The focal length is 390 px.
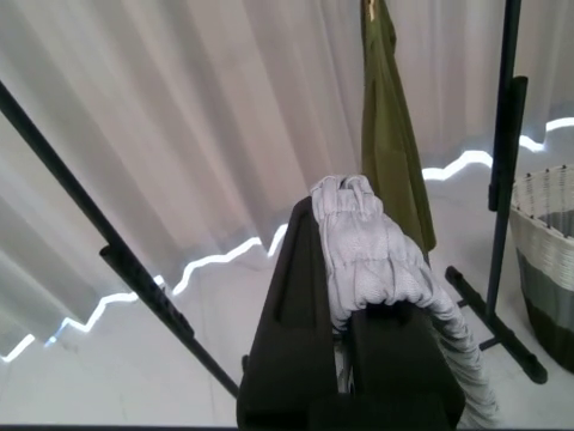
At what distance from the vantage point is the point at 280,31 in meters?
1.186

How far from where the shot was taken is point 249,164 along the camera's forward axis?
1.437 m

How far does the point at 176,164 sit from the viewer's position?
1369mm

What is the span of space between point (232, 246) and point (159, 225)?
0.313m

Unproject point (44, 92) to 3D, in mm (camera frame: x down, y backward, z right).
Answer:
(-351, -1109, -693)

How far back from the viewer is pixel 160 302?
74.1 cm

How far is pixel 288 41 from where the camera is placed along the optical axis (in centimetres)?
121.0

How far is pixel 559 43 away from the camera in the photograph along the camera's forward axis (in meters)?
1.404

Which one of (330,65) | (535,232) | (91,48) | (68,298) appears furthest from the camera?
(68,298)

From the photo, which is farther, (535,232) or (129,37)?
(129,37)

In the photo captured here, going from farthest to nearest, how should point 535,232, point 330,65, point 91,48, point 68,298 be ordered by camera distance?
point 68,298, point 330,65, point 91,48, point 535,232

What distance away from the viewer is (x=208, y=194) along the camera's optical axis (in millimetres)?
1477

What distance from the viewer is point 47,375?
146.2 centimetres

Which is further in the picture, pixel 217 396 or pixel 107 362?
pixel 107 362

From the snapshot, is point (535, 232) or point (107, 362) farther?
point (107, 362)

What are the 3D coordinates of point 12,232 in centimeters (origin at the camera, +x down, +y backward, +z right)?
(6.0, -133.6, -94.8)

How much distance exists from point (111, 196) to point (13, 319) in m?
0.670

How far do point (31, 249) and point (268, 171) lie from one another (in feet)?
2.965

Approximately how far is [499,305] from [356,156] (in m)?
0.717

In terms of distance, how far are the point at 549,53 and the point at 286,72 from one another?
98.7 cm

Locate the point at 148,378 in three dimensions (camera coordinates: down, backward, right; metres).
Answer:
(0.563, -1.329, -0.475)

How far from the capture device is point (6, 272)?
4.583 ft

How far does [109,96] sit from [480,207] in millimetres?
1358
